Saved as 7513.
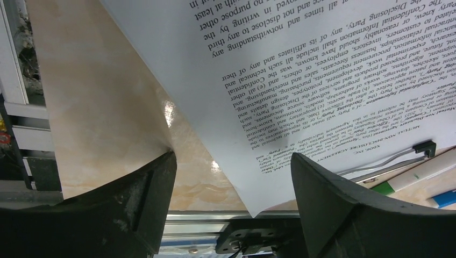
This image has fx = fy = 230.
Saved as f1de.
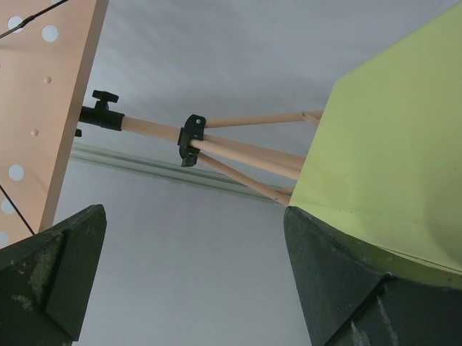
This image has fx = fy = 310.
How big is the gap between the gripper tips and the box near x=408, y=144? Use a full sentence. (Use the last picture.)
From the end effector fingertips to the box near x=408, y=144 it is 12.2 cm.

